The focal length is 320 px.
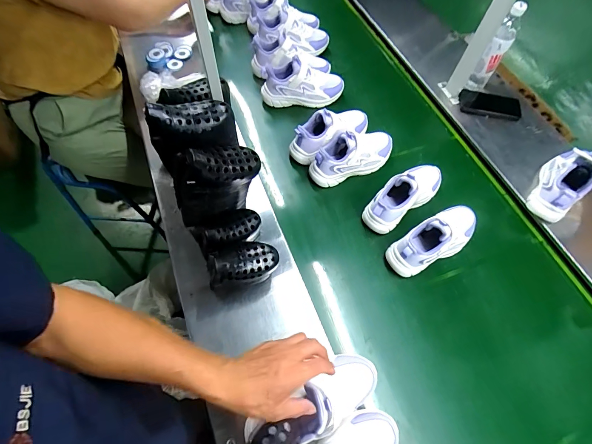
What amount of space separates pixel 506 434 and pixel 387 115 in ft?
2.552

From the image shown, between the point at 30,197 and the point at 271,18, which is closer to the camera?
the point at 271,18

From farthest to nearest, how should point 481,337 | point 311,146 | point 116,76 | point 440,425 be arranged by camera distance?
point 116,76
point 311,146
point 481,337
point 440,425

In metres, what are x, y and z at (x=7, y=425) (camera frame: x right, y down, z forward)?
(-0.186, 0.131, 0.203)

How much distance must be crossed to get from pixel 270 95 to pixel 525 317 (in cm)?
79.7

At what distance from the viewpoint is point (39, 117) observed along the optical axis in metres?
0.856

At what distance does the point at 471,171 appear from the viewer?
0.830 meters

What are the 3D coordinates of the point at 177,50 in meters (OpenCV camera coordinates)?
(-0.349, -0.508, 0.935)

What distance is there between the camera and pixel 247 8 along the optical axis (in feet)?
3.328

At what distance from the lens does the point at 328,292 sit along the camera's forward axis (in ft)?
2.160

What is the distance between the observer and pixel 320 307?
650mm

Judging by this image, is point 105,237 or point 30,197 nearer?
point 105,237

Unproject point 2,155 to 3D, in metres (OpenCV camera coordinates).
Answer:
(-1.432, -0.323, 1.543)

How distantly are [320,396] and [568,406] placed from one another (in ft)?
1.623

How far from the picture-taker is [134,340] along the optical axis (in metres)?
0.342

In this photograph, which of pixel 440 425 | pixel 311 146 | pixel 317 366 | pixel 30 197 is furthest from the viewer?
pixel 30 197

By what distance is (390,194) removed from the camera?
0.722 m

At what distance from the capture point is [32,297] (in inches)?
11.55

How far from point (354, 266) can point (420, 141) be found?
1.375 ft

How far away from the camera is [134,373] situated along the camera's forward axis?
13.74 inches

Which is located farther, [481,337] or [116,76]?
[116,76]

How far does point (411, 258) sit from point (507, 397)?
30.4 cm

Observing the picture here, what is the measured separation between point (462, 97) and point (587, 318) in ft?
2.066
